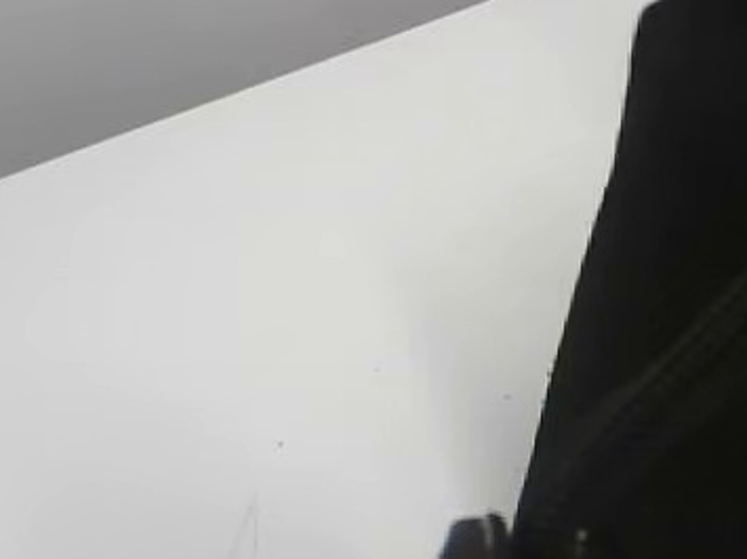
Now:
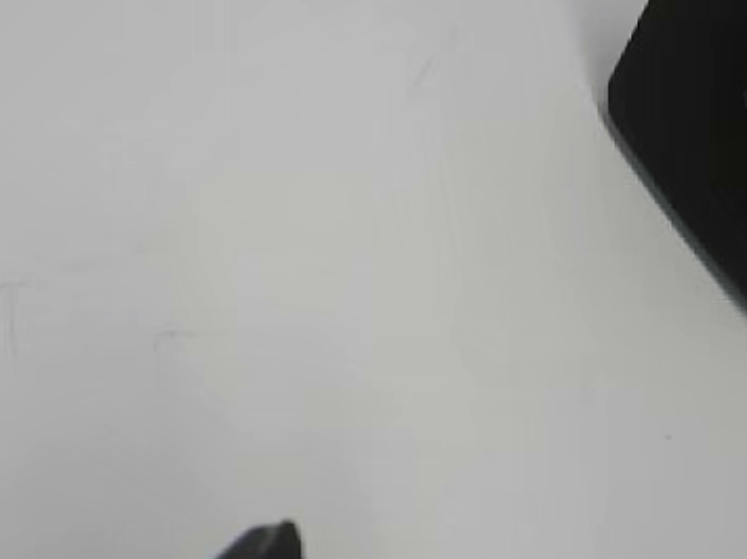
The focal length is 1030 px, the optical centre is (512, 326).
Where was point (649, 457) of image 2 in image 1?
out of view
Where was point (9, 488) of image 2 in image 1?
out of view
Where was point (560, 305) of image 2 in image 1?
out of view
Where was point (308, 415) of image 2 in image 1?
out of view
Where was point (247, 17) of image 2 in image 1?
out of view
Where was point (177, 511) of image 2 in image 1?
out of view
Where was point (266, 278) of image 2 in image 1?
out of view
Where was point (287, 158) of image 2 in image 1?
out of view
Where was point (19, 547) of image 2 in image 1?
out of view
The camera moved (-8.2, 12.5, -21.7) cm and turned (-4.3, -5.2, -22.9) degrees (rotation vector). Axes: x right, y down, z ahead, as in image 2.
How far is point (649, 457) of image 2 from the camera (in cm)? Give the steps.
In image 1: out of view, so can't triangulate
Depth ≈ 39.0 cm
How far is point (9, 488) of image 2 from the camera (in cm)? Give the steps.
In image 1: out of view, so can't triangulate
Depth ≈ 34.4 cm
